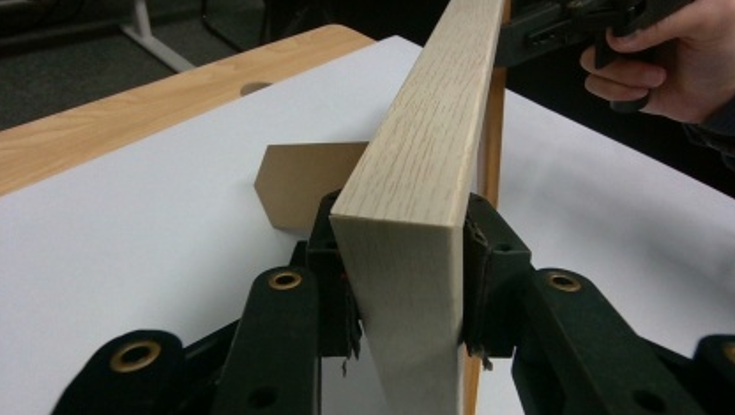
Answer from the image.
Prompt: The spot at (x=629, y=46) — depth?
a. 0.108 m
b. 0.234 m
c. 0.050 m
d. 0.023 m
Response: b

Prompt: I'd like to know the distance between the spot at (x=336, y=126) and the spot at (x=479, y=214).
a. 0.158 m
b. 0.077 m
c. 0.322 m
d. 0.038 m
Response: c

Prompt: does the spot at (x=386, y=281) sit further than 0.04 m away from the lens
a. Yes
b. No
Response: a

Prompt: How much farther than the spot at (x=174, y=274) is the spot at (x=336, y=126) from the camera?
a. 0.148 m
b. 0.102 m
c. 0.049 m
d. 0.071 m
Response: a

